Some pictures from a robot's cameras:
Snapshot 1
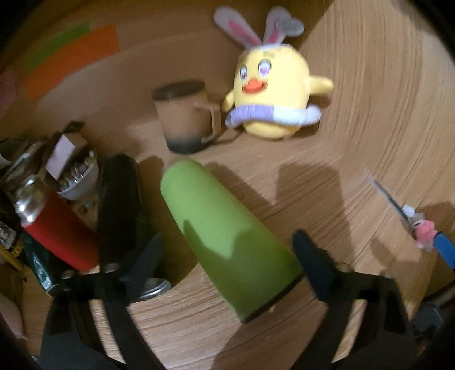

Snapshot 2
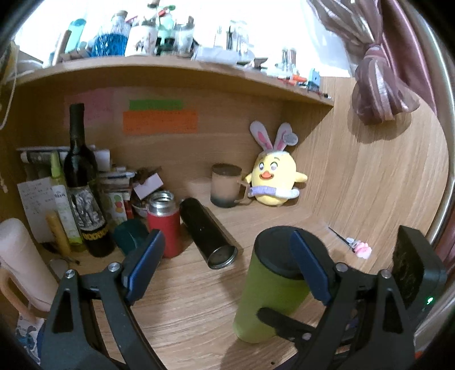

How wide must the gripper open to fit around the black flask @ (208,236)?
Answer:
6.0 centimeters.
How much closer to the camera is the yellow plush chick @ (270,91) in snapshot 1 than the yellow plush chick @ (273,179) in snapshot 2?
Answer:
28.2 centimeters.
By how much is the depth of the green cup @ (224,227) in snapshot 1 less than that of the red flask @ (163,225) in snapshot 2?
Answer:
15.9 centimeters.
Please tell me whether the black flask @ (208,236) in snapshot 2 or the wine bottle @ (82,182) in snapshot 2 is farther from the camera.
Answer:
The black flask.
